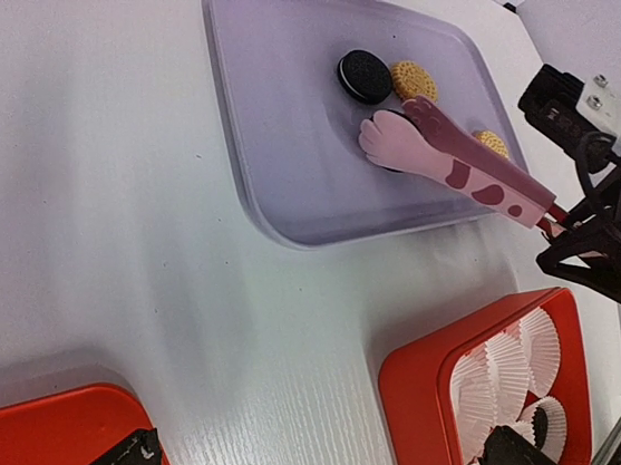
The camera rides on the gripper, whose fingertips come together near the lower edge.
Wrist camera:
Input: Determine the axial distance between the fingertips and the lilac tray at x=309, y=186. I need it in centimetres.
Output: ~16.8 cm
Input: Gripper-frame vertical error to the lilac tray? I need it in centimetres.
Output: 3.0 cm up
